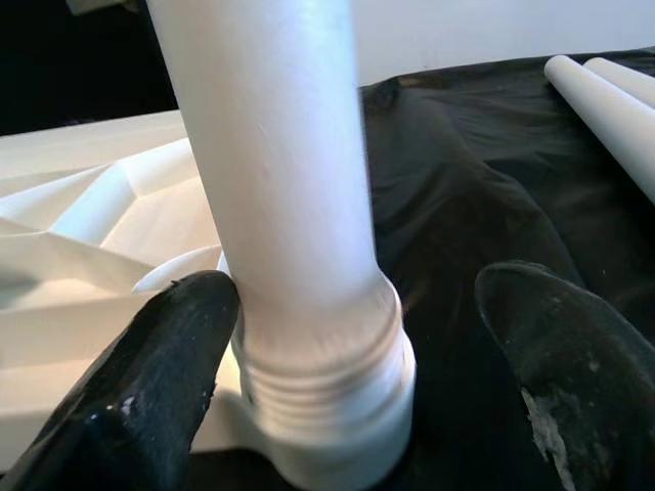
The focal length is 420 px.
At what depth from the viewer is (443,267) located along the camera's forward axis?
17.4 centimetres

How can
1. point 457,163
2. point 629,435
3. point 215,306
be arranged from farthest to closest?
point 457,163 > point 215,306 > point 629,435

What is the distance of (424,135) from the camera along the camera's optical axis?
0.30 m

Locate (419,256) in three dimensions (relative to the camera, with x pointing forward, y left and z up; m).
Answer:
(0.183, -0.041, -0.007)

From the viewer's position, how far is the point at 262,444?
0.11 m

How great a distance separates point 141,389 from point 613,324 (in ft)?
0.24

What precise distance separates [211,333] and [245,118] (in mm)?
42

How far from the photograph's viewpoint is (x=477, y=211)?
20.5cm

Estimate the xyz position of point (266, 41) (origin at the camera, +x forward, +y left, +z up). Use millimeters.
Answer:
(68, 10, 33)

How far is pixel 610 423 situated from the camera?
0.06m

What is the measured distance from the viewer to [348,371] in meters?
0.10

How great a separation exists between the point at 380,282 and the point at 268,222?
0.123 ft

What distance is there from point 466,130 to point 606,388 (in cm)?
26.6

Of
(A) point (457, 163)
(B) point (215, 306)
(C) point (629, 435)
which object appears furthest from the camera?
(A) point (457, 163)

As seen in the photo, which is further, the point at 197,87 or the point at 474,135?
the point at 474,135

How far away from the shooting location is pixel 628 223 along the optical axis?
18.5 cm

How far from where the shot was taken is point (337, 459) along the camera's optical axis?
0.10m

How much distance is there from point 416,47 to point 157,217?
0.36m

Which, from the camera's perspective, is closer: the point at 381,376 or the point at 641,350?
the point at 641,350

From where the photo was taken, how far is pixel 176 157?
30.5 centimetres

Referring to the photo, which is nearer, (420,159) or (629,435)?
(629,435)

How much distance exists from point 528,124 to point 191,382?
0.995ft

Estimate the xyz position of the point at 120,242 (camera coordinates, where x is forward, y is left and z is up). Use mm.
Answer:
(233, 116, -2)
